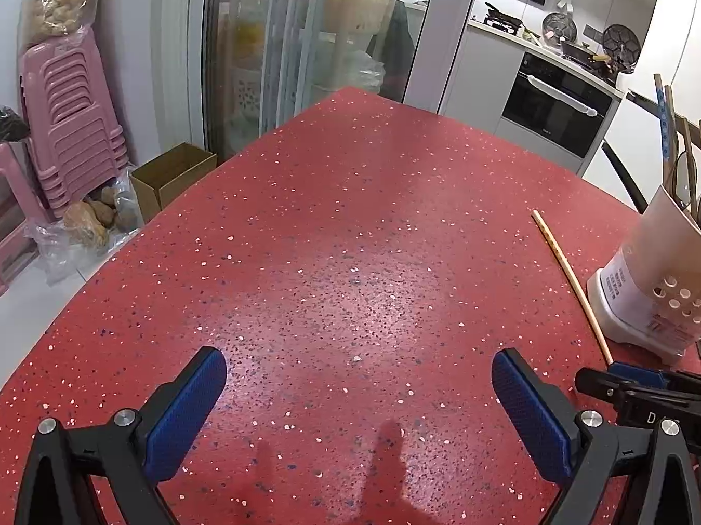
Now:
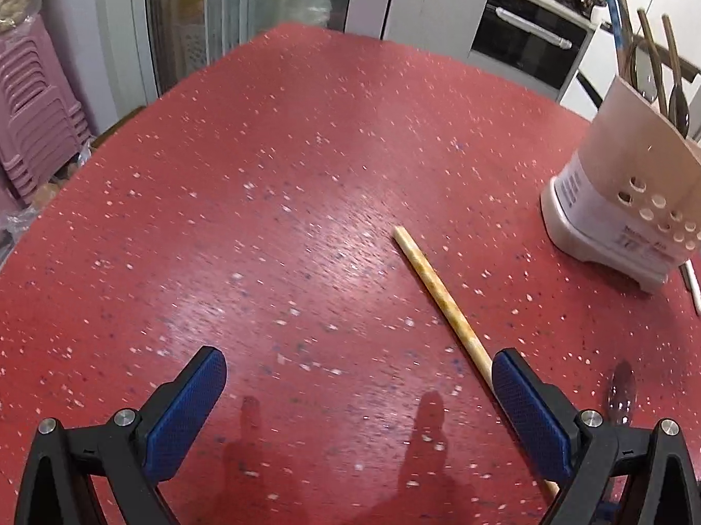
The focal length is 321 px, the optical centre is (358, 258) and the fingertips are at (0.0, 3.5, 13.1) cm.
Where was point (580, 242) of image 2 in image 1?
[620, 328]
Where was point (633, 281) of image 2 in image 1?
[656, 357]
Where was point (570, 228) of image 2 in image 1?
[612, 316]
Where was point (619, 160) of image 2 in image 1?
[658, 262]
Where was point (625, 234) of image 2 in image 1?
[655, 320]
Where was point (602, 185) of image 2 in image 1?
[642, 282]
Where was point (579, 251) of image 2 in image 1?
[617, 335]
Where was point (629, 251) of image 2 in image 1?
[657, 333]
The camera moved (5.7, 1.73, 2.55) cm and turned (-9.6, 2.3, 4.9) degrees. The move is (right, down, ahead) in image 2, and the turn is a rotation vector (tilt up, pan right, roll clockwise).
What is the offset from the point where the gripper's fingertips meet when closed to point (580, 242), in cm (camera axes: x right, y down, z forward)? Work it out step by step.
Match in image 1: (620, 328)
Lens distortion: too large to triangulate
Depth by eye ≈ 19.5 cm
Right of the camera ≈ 16.3 cm
Down from the camera ≈ -1.2 cm
Offset = (right, down, depth) − fingertips = (16.3, -1.2, 19.5) − (0.0, 3.5, 13.1) = (16.3, -4.7, 6.4) cm
Between the fingers? no
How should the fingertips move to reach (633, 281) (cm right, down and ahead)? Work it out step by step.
Match in image 1: (656, 357)
Lens distortion: too large to triangulate
Depth by eye ≈ 21.4 cm
Right of the camera ≈ 25.2 cm
Down from the camera ≈ 2.1 cm
Offset = (right, down, depth) − fingertips = (25.2, 2.1, 21.4) − (0.0, 3.5, 13.1) = (25.2, -1.4, 8.3) cm
Between the fingers? no
